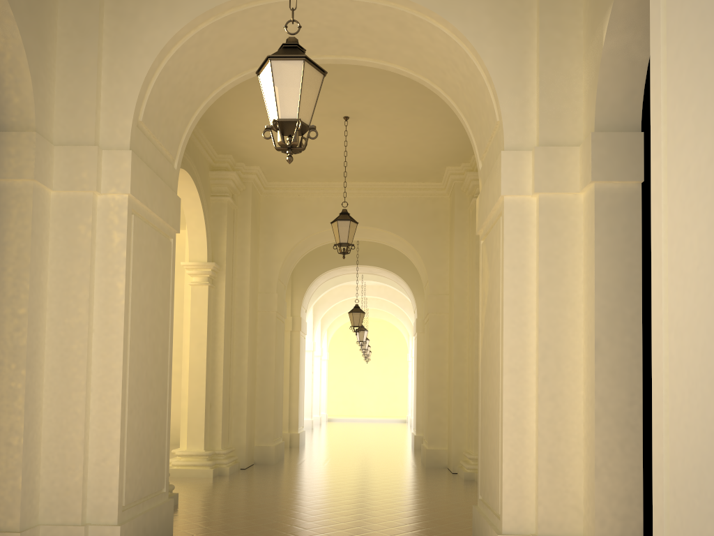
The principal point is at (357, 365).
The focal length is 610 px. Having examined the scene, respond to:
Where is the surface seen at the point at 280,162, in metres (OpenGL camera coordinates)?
(-1.64, 4.35, -13.12)

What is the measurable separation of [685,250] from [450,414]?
11.5 metres

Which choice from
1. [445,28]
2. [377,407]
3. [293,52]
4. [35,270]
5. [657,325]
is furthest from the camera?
[377,407]

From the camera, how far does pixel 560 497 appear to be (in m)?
5.52

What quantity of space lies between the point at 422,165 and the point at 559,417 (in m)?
8.95

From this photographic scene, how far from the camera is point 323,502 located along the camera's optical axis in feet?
30.8

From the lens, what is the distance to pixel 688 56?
2.32 metres

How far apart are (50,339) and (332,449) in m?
13.0

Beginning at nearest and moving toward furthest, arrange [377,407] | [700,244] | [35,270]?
[700,244] → [35,270] → [377,407]

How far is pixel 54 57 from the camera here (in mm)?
5848

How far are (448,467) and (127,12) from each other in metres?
10.6

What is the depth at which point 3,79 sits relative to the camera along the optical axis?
5.47m

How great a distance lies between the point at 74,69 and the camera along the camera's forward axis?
586cm

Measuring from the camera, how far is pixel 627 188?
5.33m

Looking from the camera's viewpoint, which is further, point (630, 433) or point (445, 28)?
point (445, 28)

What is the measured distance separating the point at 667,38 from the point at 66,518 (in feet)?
19.0

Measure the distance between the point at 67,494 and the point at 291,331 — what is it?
13.4m

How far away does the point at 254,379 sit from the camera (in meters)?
14.1

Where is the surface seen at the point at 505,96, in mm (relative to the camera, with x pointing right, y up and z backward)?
(1409, 2553, -5805)

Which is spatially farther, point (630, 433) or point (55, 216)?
point (55, 216)

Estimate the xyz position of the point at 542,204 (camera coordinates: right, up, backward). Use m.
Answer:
(1.71, 1.49, -5.65)

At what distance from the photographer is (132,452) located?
6.08 metres

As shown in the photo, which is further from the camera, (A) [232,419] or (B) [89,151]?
(A) [232,419]
